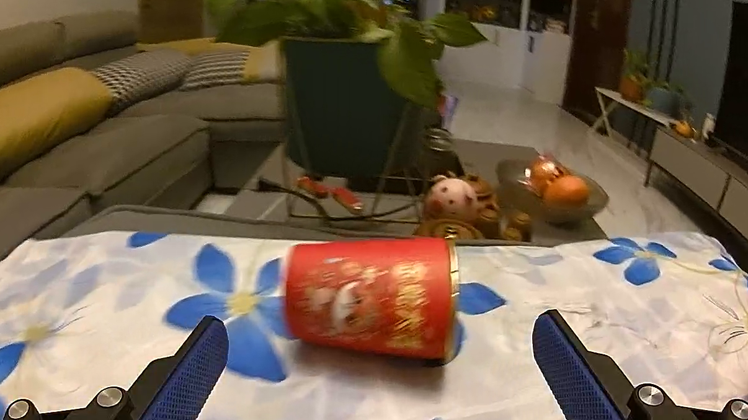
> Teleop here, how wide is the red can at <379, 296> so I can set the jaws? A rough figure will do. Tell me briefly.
Width-wise, the red can at <379, 296> comes in at 0.06 meters.
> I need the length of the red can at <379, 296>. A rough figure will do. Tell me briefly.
The longest measurement of the red can at <379, 296> is around 0.08 meters.
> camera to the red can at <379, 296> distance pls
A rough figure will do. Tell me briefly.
The distance between the lens and the red can at <379, 296> is 0.17 meters.
